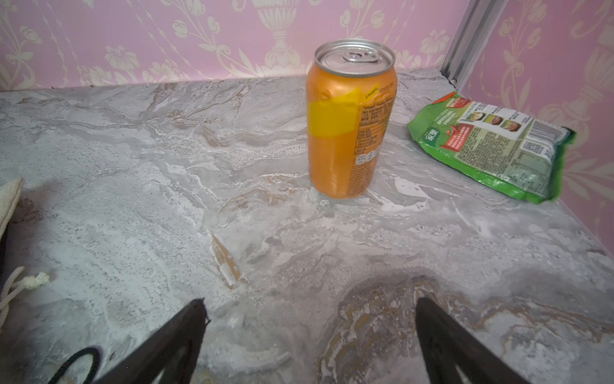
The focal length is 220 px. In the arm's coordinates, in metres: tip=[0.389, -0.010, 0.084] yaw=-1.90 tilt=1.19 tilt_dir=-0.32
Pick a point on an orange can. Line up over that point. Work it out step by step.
Orange can: at (352, 75)
Where the gripper would land: (310, 341)
Offset right in the picture: about 0.027 m
Offset up in the picture: about 0.107 m
Picture right, in the arm's axes = (cos(yaw), sin(yaw)) = (cos(-1.90), sin(-1.90)) = (-0.323, -0.946)
Picture up, in the arm's axes = (-sin(yaw), cos(yaw)) = (0.946, -0.323)
Move = offset right * picture right + offset up * picture up = 0.027 * (-0.323, -0.946) + 0.107 * (0.946, -0.323) = (0.093, -0.060) m
New position = tip + move = (0.389, -0.010) + (0.093, -0.060) = (0.482, -0.070) m
Length of the move = sqrt(0.093^2 + (-0.060)^2) = 0.111 m
Lined up already (within 0.02 m)? 0.111 >= 0.02, so no
